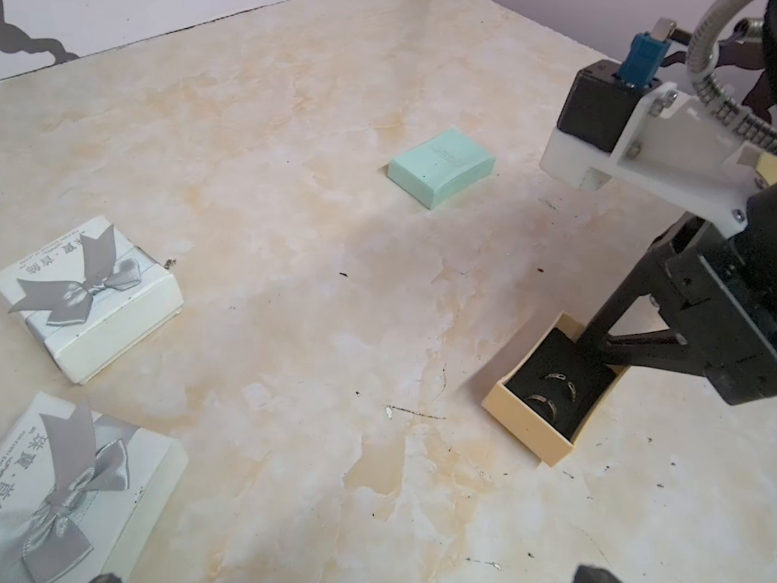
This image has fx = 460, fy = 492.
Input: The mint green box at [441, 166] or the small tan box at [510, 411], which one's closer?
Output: small tan box
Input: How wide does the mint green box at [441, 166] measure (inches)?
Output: 2.0
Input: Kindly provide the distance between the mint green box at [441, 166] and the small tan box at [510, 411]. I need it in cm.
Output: 21.0
